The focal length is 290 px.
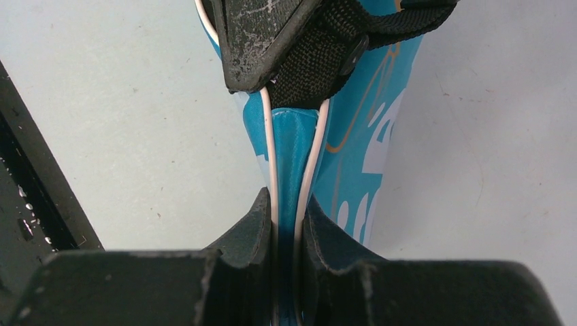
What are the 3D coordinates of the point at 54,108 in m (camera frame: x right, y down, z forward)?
(-0.211, -0.049, 0.258)

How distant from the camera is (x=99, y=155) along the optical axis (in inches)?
10.46

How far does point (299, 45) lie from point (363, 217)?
0.555 ft

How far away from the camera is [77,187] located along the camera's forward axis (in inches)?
10.33

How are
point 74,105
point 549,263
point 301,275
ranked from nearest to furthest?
1. point 301,275
2. point 74,105
3. point 549,263

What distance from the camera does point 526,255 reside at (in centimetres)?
36.5

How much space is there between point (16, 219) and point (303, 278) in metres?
0.289

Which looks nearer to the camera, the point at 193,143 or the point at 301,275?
the point at 301,275

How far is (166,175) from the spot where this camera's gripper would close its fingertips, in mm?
173

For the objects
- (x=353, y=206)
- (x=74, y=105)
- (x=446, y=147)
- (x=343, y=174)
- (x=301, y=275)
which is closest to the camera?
(x=301, y=275)

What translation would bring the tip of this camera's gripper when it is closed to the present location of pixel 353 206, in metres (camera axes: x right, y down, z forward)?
(0.045, 0.013, 0.054)

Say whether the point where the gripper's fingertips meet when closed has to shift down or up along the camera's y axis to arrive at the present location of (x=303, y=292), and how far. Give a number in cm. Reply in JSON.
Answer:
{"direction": "down", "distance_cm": 2.5}

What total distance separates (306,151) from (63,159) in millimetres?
264

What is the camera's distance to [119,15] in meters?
0.268

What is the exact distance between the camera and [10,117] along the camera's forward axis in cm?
25.6

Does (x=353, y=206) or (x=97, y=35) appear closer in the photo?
(x=353, y=206)

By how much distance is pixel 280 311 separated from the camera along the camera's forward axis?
0.101 metres

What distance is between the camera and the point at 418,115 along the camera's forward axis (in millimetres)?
332

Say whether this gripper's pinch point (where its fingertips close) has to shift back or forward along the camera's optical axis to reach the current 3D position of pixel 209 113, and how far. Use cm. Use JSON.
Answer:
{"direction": "forward", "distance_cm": 13.6}

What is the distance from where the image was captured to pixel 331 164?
158 mm

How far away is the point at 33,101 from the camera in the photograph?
25.5 centimetres

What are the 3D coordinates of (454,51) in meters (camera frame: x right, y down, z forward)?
(0.191, -0.132, 0.341)

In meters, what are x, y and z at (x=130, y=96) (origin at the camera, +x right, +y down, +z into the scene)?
(-0.149, -0.062, 0.271)

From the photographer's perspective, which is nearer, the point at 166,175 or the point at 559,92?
the point at 166,175

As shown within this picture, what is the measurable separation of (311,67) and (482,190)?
350 mm

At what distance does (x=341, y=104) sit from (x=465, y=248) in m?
0.301

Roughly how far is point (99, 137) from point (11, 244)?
11.6cm
